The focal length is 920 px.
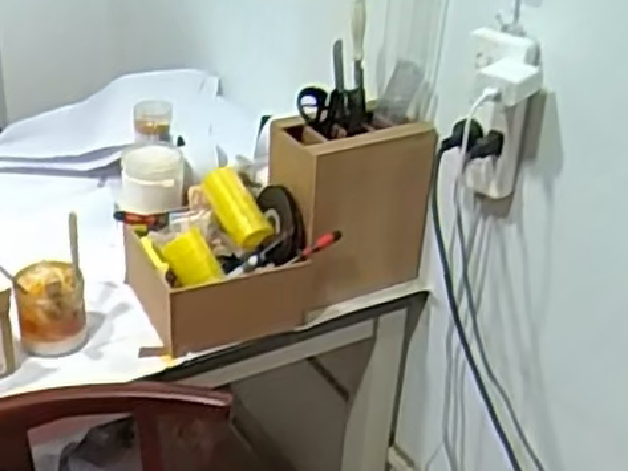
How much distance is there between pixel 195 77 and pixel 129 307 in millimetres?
607

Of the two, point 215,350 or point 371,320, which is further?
point 371,320

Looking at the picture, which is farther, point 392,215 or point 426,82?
point 392,215

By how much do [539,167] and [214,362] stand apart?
0.44 meters

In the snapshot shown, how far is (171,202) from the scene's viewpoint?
1.25 metres

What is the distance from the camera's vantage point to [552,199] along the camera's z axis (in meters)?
1.05

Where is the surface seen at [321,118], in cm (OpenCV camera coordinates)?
(1.0, -14.7, 115.9)

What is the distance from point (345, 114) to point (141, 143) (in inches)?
13.11

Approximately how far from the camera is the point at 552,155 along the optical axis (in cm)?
100.9

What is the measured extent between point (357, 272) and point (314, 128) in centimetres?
19.7

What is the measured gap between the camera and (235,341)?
113.9cm

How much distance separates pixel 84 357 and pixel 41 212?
33.7cm

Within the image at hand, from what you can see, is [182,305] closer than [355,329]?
Yes

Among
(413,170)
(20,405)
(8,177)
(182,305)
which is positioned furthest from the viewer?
(8,177)

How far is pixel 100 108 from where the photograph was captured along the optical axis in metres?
1.71

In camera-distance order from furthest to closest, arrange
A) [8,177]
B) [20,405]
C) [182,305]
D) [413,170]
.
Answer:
[8,177] > [413,170] > [182,305] > [20,405]

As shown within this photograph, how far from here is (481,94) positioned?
991mm

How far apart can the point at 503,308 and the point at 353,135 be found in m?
0.29

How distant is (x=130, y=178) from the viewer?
4.142 ft

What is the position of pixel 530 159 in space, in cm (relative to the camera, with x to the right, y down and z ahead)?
(24.2, -8.5, 104.4)

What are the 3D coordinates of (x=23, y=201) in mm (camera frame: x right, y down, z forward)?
(-453, -54, 1413)

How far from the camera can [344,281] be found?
1.19 metres

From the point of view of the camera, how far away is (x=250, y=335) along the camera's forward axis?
1.15 m
